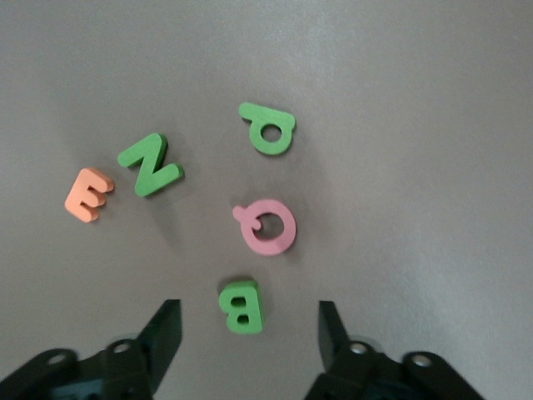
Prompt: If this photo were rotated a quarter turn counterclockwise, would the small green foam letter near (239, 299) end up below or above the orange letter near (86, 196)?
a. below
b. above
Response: b.

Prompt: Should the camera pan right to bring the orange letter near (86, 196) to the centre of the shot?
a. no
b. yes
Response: a.

